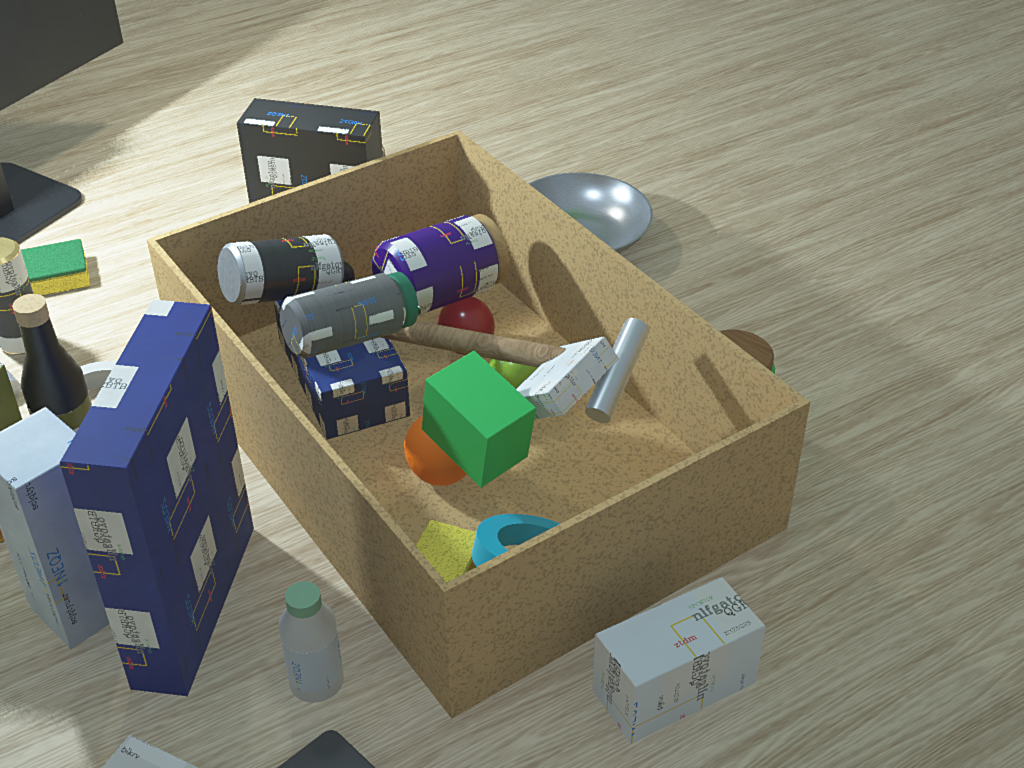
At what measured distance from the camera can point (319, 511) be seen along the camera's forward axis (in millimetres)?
1294

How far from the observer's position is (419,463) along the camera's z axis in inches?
53.75

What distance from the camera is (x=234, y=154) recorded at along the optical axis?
1.913 metres

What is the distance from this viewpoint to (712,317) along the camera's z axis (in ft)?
5.325

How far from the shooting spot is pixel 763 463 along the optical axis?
4.143ft

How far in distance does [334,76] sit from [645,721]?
1260mm

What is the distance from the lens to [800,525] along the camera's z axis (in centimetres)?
136.5

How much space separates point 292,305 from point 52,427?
0.894ft

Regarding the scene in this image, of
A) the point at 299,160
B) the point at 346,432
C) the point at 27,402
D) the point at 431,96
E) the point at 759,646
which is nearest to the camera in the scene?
the point at 759,646

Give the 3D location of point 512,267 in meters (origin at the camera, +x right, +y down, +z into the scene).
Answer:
(0.001, -0.140, 1.631)

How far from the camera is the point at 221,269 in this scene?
57.01 inches

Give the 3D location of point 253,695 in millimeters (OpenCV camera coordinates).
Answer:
(-231, 279, 1212)

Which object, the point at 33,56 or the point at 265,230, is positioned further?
the point at 33,56

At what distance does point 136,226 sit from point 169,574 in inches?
30.17

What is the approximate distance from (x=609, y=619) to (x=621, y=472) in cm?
20.8

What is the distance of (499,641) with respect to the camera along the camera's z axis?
1168 millimetres

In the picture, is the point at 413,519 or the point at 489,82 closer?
the point at 413,519

